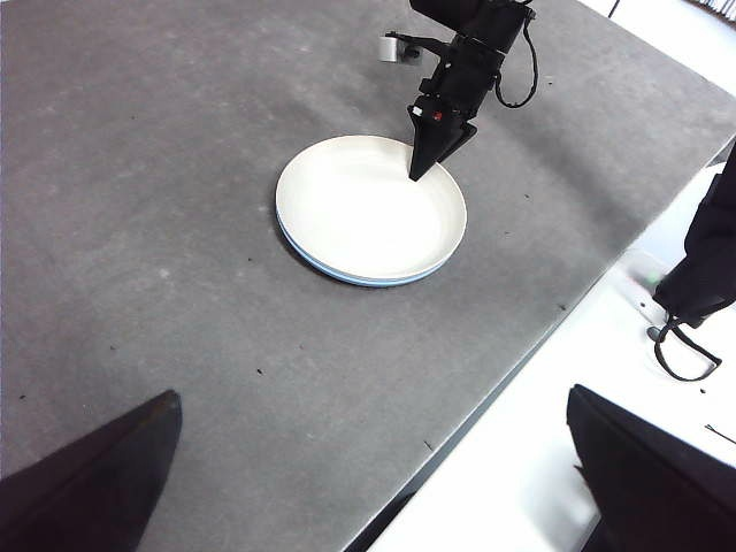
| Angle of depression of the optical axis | 54° |
